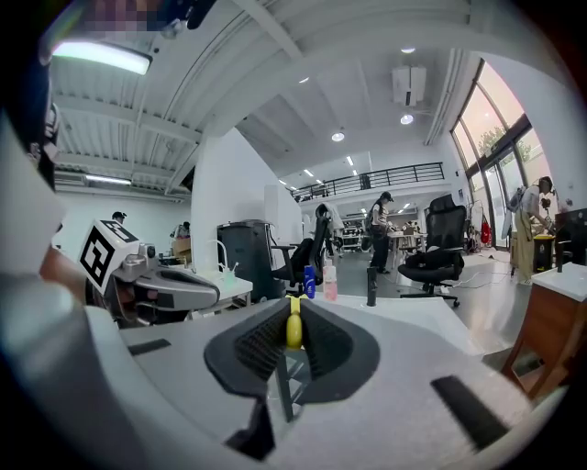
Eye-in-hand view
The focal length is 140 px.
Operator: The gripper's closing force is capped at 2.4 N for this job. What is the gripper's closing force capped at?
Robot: The closing force is capped at 2.4 N.
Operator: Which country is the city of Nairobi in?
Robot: Kenya
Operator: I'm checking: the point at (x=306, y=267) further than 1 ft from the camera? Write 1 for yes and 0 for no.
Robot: 1
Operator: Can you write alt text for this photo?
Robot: A wide-angle view from a gripper over a white table in a bright, high-ceilinged workspace with people in the background.
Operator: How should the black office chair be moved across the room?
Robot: Roll it slowly by its backrest.
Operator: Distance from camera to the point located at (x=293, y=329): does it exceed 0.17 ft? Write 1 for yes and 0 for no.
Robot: 1
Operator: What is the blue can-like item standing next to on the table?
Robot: The blue item is standing next to a pink bottle.
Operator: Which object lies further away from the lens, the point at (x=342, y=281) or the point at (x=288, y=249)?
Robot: point at (x=342, y=281)
